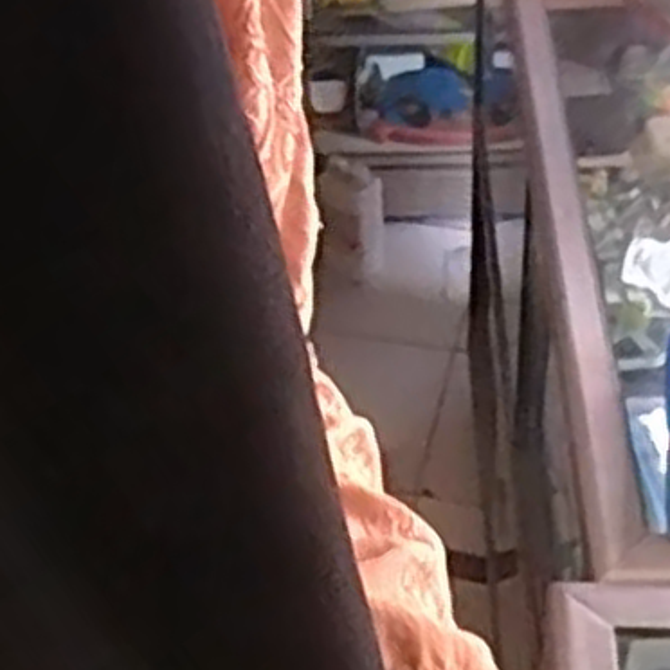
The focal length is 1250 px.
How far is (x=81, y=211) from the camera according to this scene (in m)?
0.17

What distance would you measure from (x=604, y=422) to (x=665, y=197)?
1.386 ft

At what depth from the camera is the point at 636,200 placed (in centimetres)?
104.8

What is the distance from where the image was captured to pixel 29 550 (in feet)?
0.64

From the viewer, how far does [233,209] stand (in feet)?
0.56

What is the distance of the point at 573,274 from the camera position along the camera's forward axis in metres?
0.77

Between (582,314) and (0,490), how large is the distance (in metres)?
0.59

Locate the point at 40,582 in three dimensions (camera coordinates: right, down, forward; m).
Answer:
(-0.046, 0.039, 0.199)

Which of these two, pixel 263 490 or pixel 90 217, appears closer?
pixel 90 217

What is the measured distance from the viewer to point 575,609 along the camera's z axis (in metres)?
0.58

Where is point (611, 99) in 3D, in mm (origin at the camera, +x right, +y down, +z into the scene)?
(262, -223, 1164)

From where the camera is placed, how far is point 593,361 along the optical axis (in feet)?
2.37

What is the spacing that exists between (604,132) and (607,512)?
22.97 inches

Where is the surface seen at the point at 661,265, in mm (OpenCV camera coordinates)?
(264, -56, 993)

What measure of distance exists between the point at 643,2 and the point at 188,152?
43.06 inches

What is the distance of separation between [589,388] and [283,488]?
1.769ft

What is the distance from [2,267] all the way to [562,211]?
68.1cm

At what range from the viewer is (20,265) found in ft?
0.56

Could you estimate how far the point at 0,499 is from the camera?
18.8cm
